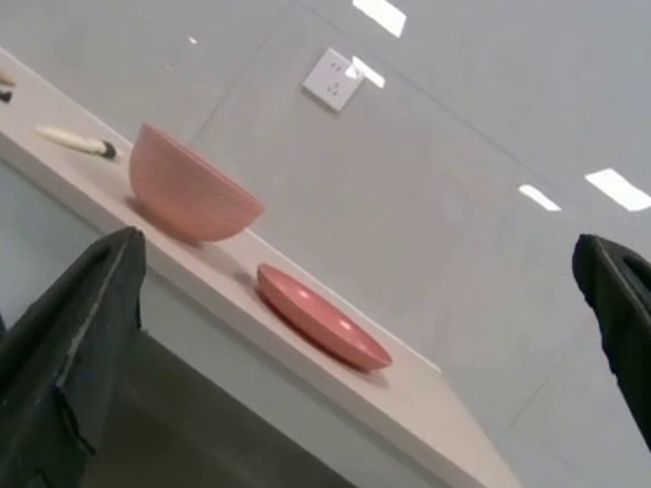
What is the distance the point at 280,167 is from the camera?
41.96 inches

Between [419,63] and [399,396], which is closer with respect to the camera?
[399,396]

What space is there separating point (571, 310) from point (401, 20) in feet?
2.010

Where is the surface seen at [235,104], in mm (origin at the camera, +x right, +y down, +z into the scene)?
(-166, -259, 1069)

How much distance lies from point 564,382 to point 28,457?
43.72 inches

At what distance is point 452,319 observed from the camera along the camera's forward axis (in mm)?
1055

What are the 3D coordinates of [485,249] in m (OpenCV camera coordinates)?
(0.293, 0.010, 1.050)

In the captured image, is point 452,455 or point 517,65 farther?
point 517,65

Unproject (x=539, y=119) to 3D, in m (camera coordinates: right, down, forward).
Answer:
(0.387, -0.224, 1.041)

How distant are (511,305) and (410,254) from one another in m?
0.208

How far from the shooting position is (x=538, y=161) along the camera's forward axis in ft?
3.422

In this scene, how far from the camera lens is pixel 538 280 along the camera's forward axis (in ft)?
3.435

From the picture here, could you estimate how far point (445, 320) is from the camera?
1056 millimetres

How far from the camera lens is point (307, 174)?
3.489ft

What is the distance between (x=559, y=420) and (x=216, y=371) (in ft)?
2.620

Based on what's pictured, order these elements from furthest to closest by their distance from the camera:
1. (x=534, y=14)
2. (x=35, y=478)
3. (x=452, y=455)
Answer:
(x=534, y=14)
(x=452, y=455)
(x=35, y=478)

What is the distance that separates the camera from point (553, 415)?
105.0cm

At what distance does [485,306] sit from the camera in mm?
1052

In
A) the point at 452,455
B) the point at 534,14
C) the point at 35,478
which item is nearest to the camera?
the point at 35,478

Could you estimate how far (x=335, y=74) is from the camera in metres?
1.058

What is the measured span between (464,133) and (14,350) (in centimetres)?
103.3

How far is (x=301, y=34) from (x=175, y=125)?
11.27 inches

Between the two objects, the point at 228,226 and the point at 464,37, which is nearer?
the point at 228,226
